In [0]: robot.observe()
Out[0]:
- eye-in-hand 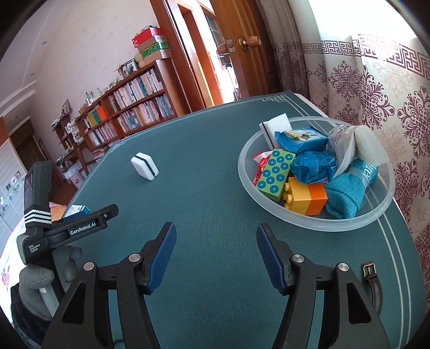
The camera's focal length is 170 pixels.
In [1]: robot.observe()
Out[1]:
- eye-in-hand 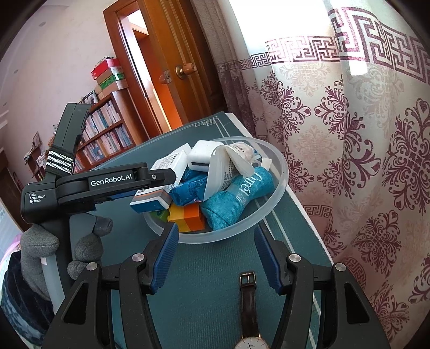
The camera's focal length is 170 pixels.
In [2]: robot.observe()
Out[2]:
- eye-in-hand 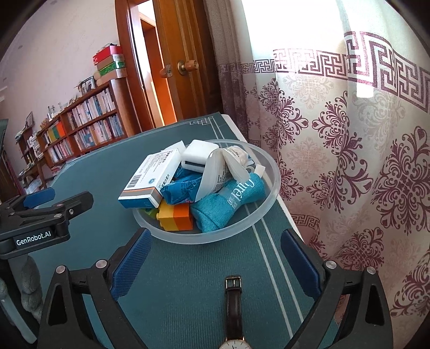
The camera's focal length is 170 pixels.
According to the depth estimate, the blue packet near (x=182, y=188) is 18.6 cm from the camera.
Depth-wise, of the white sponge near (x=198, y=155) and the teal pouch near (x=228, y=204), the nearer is the teal pouch.
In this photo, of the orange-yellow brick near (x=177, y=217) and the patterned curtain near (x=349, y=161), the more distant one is the orange-yellow brick.
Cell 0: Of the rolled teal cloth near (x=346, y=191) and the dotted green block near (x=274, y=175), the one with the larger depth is the dotted green block.
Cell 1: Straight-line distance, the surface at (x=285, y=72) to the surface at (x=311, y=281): 31.1 cm.
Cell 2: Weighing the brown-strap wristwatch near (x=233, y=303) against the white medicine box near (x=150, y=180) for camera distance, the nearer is the brown-strap wristwatch.
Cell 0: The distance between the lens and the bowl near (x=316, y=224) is 12.0 cm.
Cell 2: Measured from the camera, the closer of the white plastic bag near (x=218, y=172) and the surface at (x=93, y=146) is the white plastic bag near (x=218, y=172).
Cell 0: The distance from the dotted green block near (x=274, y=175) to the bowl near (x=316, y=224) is 7.5 cm.
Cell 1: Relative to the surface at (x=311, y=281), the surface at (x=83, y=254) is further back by 4.9 cm.
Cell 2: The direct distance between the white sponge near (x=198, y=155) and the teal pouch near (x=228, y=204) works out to 8.5 cm.
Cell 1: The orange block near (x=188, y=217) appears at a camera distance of 19.4 cm.
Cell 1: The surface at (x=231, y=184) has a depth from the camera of 20.5 cm.
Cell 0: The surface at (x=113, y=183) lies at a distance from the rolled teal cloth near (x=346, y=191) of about 47.1 cm.
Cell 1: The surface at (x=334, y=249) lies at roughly 20.0 cm from the camera.
